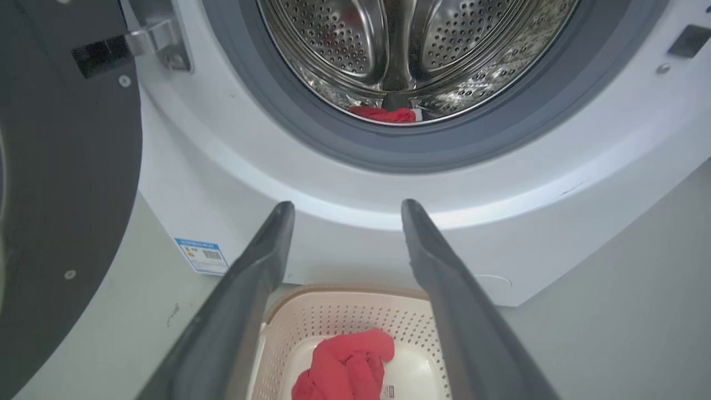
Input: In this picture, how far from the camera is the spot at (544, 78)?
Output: about 25.9 cm
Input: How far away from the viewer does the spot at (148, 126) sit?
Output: about 27.1 cm
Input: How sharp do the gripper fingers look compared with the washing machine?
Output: The gripper fingers look blurrier than the washing machine.
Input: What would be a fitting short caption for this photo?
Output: Robot gripper doing laundry
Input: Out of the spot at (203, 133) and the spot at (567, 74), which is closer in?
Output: the spot at (567, 74)
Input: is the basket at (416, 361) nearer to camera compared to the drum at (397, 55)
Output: yes
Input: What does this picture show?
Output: A two-fingered gripper is in front of an open front-loading washing machine with a red cloth item in its drum, above a pale basket holding another red cloth item.
